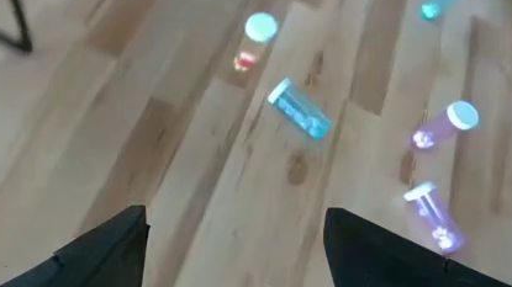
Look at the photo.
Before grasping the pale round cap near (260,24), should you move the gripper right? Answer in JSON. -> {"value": true}
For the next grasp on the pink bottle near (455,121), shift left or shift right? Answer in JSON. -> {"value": "right"}
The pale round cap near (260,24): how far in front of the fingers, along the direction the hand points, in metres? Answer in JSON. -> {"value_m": 0.274}
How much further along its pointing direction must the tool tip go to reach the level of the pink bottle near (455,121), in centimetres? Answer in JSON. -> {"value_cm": 25.4}
